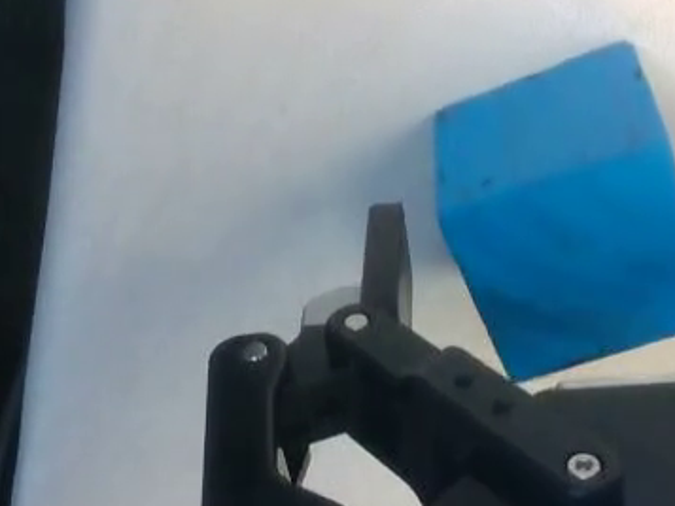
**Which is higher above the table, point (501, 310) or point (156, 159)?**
point (501, 310)

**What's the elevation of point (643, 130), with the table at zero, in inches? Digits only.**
1.8

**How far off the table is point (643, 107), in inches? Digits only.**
1.4

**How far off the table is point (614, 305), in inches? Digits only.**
2.0

